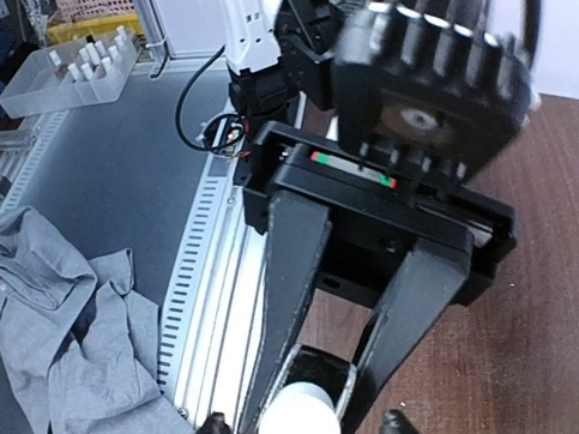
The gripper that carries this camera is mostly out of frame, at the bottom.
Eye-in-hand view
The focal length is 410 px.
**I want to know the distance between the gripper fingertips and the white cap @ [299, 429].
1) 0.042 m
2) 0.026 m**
2) 0.026 m

